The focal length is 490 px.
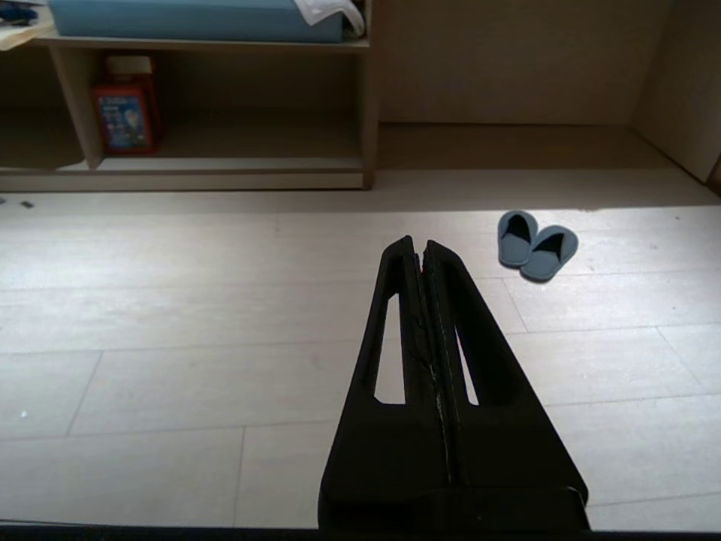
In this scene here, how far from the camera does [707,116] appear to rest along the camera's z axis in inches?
62.67

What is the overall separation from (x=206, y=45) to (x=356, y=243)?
24.72 inches

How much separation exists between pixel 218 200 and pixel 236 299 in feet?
1.455

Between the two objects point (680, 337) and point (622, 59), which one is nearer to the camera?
point (680, 337)

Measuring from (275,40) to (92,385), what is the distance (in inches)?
35.91

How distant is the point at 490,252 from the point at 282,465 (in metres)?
0.771

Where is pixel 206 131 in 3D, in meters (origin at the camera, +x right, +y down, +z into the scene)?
(-0.509, -0.460, 1.627)

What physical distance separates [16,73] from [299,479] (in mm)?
1689

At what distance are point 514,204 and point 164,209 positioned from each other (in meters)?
1.033

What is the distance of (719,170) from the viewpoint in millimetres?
1560

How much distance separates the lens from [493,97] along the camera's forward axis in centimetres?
189.5

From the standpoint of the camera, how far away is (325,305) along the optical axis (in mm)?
1105

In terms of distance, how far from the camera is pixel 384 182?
1.550 m

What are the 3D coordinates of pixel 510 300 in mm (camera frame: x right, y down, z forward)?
(356, 71, 1140)

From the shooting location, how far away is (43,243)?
124.5cm

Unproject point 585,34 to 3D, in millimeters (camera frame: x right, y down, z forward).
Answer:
(842, -884, 1771)

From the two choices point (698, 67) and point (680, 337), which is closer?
point (680, 337)

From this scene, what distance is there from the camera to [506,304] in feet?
3.688

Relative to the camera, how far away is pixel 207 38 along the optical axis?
1236mm

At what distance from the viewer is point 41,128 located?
1.579 metres
